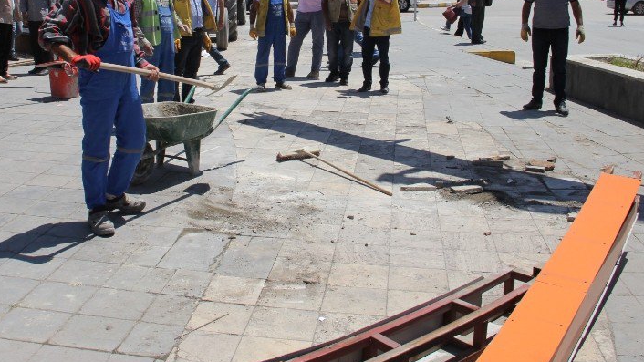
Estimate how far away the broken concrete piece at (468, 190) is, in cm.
581.6
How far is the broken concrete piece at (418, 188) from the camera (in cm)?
591.0
